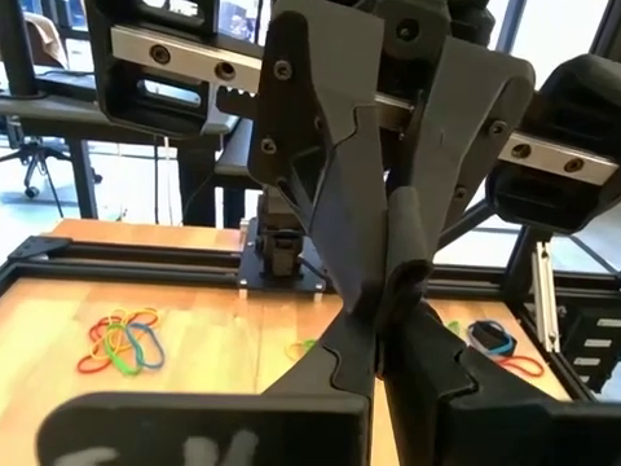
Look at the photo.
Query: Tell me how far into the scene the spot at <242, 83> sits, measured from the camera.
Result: 14 cm
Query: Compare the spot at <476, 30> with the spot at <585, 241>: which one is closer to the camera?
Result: the spot at <476, 30>
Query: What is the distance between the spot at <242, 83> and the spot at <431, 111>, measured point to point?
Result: 6 cm
